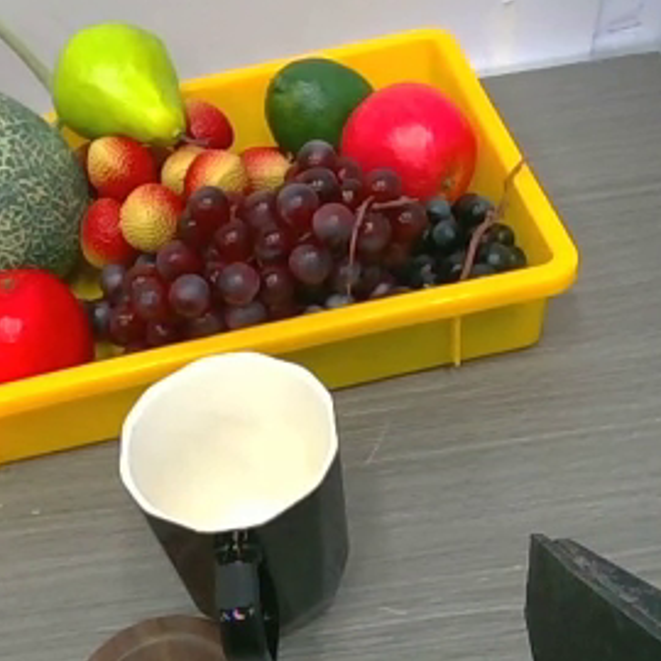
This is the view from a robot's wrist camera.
To slide the black mug away from the centre of the photo, which side of it should you push on, right or left?
Answer: right
If we cropped this photo down to only its left half, would the black mug still be in it?
Answer: yes
